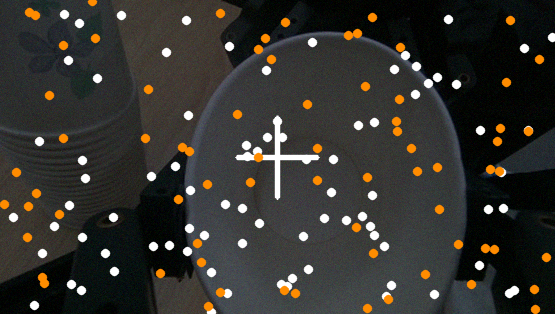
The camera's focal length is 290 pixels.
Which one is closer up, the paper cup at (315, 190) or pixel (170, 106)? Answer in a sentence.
From the camera's viewpoint, the closer of the paper cup at (315, 190) and pixel (170, 106) is the paper cup at (315, 190).

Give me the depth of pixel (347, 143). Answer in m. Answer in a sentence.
Along the camera's viewing axis, pixel (347, 143) is 0.116 m out.

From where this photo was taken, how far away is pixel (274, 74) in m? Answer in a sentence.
The depth of pixel (274, 74) is 0.083 m.

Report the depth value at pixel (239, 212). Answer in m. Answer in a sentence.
Seen from the camera, pixel (239, 212) lies at a depth of 0.101 m.

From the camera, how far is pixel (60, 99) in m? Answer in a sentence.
In camera coordinates, pixel (60, 99) has a depth of 0.123 m.

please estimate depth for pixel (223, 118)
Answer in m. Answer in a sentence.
The camera sees pixel (223, 118) at a depth of 0.079 m.

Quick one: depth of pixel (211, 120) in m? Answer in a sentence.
The distance from the camera to pixel (211, 120) is 0.075 m.

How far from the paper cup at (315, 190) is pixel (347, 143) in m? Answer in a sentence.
The 3D distance between pixel (347, 143) and the paper cup at (315, 190) comes to 0.026 m.

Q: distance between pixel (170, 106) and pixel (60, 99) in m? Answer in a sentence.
Pixel (170, 106) and pixel (60, 99) are 0.179 m apart.

